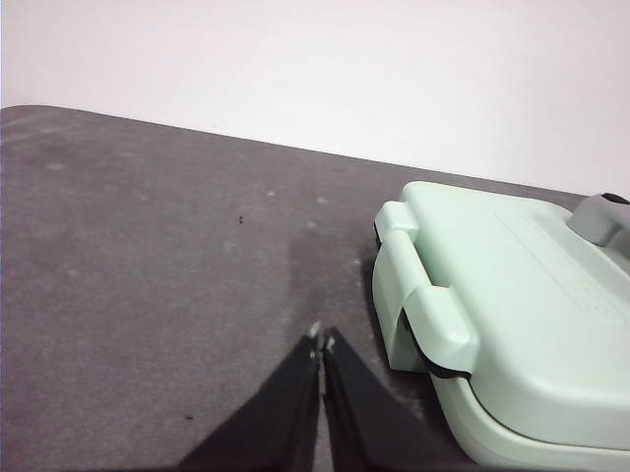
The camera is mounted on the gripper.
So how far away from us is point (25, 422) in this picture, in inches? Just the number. 9
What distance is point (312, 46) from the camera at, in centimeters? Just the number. 65
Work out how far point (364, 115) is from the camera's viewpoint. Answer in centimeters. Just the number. 70
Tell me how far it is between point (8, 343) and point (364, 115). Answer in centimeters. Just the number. 56
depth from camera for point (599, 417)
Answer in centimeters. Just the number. 20
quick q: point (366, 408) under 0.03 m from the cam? No
